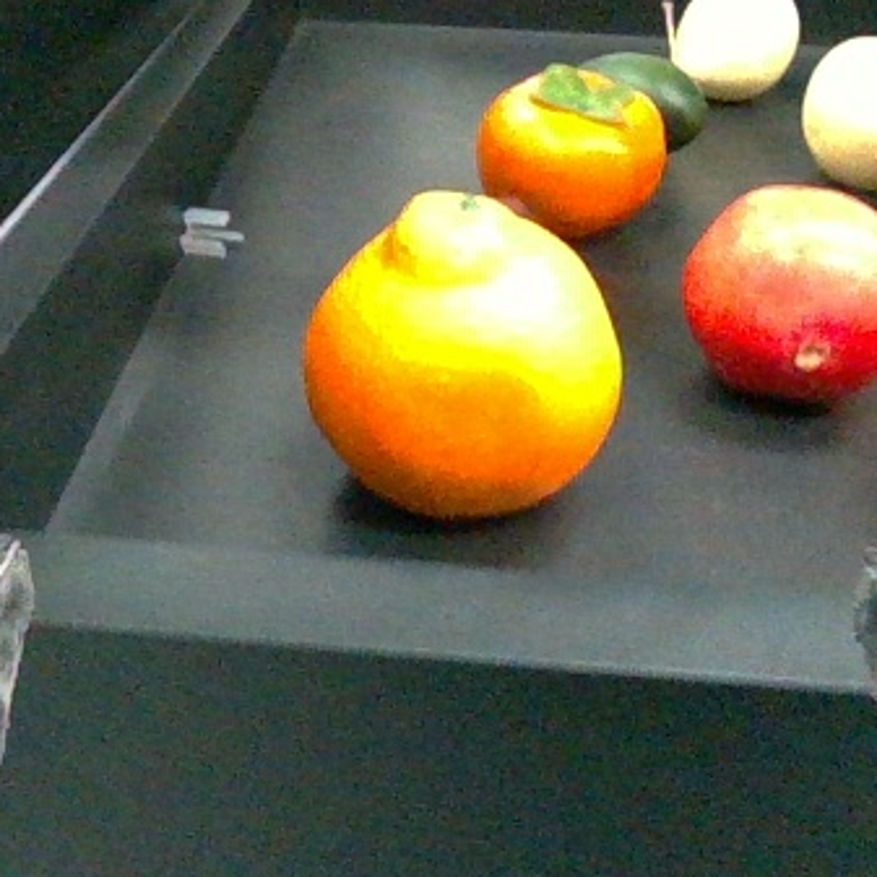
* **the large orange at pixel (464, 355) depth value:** 27.0 centimeters
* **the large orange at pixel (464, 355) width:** 8.8 centimeters
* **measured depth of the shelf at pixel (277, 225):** 51.5 centimeters
